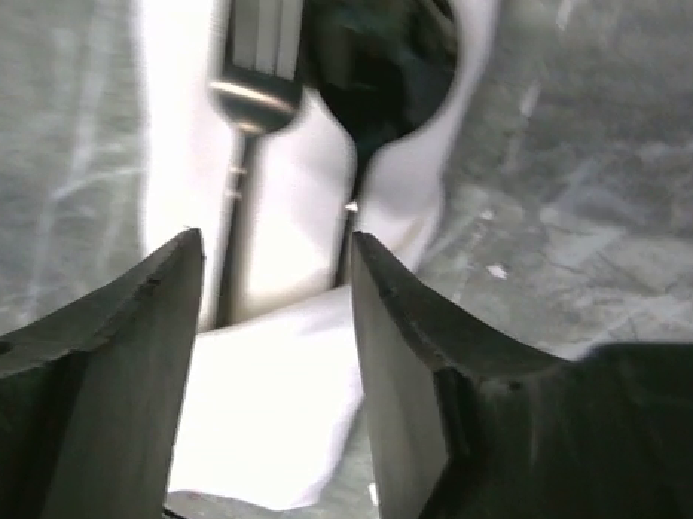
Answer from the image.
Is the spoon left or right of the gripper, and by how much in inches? right by 1.0 in
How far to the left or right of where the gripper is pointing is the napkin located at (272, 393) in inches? left by 0.1 in
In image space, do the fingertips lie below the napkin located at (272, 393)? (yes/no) no
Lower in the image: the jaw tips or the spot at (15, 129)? the jaw tips
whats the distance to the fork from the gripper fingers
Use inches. 1.8 in
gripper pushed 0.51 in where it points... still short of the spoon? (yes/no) yes
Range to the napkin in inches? 8.3 in
